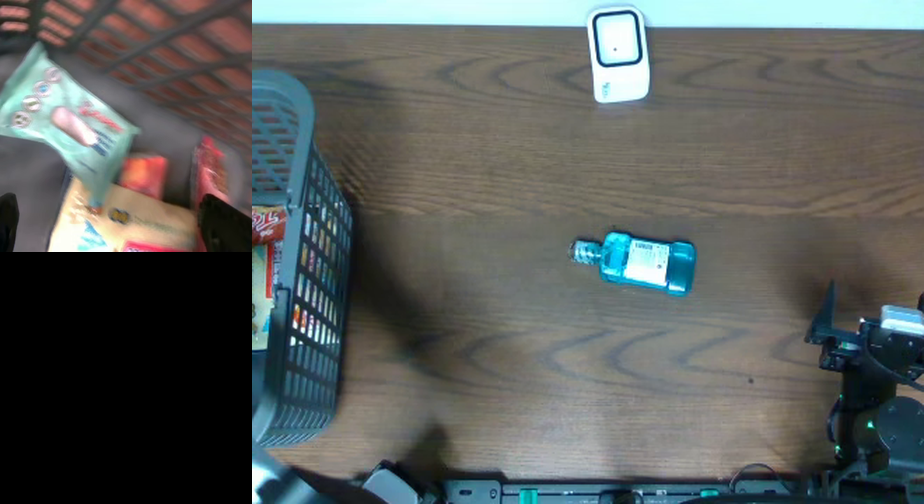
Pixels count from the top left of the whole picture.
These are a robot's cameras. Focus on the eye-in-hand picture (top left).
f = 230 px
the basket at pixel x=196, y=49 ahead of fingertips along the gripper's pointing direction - 75 mm
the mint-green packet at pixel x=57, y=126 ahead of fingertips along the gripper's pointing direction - 100 mm
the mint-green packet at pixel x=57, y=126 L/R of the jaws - Left
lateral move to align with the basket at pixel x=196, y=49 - Right by 56 mm
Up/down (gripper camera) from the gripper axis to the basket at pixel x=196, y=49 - Up
